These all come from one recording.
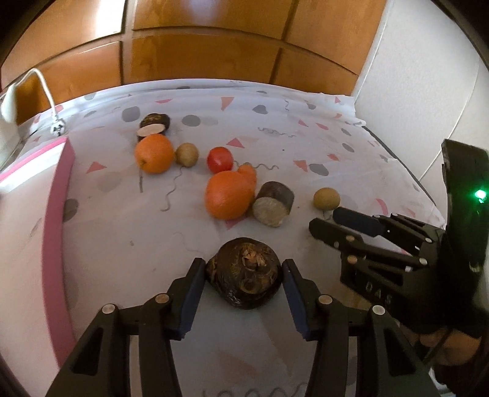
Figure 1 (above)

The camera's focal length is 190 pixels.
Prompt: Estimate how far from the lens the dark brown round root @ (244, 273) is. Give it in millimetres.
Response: 102

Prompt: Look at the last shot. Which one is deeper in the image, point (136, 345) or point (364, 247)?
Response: point (364, 247)

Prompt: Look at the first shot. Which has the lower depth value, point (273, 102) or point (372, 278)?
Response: point (372, 278)

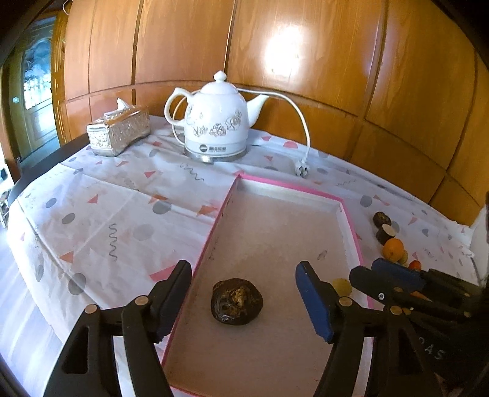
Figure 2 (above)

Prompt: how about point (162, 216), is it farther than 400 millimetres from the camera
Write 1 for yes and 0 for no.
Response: 0

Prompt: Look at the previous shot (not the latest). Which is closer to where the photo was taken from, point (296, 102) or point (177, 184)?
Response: point (177, 184)

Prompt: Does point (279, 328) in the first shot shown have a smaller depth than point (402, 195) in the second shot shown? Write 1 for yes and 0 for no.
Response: 1

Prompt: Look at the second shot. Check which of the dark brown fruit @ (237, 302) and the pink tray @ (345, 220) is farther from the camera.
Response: pink tray

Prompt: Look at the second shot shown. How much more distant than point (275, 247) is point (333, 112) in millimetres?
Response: 168

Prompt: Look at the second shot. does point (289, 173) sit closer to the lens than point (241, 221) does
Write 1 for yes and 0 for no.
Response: 0

